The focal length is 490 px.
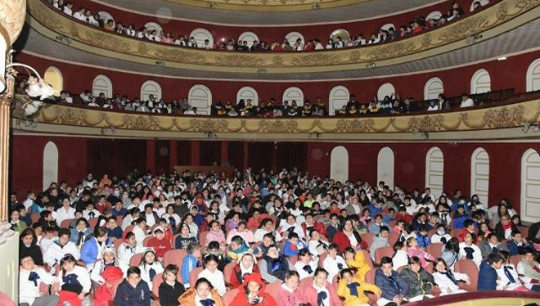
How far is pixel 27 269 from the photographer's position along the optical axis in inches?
307

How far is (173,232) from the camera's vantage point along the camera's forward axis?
40.4 feet

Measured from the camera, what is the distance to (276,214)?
1359cm

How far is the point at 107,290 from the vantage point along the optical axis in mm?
7723

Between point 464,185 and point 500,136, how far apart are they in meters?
5.25

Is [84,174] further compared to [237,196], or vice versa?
[84,174]

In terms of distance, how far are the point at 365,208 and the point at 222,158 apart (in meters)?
15.5

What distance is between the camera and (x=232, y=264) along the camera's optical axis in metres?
8.73

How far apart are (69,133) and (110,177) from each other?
5.75 m

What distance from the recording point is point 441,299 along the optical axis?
792 centimetres

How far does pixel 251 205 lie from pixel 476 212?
6.36 meters

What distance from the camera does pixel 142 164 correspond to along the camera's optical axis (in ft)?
86.6

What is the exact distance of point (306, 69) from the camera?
2639 centimetres

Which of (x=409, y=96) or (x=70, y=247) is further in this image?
(x=409, y=96)

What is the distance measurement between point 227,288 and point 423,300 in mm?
3301

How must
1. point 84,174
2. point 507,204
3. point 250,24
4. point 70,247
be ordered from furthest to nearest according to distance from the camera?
point 250,24 → point 84,174 → point 507,204 → point 70,247

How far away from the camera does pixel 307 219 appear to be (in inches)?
483

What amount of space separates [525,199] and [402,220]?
887 cm

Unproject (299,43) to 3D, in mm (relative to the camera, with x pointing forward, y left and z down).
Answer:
(27750, -1703, -6229)

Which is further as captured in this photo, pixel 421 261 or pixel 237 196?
pixel 237 196

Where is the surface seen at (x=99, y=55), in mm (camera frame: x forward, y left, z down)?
(21578, 7565, -4336)

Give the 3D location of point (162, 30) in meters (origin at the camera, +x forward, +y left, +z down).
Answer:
(27.44, 6.07, -6.90)

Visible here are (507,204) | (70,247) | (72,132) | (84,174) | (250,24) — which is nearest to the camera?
(70,247)
